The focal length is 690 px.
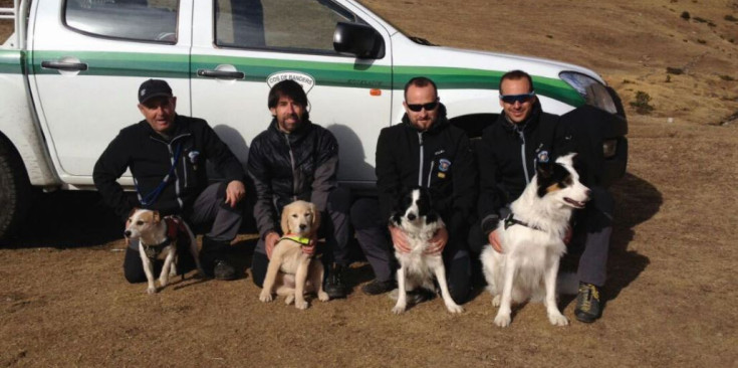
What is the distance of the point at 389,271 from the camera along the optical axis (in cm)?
452

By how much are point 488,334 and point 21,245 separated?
3.81 m

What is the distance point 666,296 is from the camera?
4383mm

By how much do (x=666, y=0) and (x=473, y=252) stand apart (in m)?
42.1

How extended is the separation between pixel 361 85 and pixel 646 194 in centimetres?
349

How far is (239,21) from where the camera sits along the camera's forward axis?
498 cm

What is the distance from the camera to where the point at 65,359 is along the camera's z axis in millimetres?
3566

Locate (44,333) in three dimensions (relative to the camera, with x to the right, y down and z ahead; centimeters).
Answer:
(-182, 84, 388)

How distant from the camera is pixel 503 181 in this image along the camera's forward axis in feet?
15.1

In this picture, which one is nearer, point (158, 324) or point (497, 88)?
point (158, 324)

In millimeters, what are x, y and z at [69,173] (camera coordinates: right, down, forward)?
(-2210, -78, 5113)

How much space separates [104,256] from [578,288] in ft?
11.3

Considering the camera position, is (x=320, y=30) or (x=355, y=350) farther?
(x=320, y=30)

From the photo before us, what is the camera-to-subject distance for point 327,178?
461 cm

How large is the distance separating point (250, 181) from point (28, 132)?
164 centimetres

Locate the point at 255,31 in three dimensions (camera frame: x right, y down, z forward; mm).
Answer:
(-816, -1094, 4977)

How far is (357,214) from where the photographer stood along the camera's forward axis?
4.56 m

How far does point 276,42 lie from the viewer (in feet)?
16.3

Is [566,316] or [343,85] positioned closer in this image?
[566,316]

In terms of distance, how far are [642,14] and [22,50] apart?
36374mm

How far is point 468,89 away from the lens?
4.90m
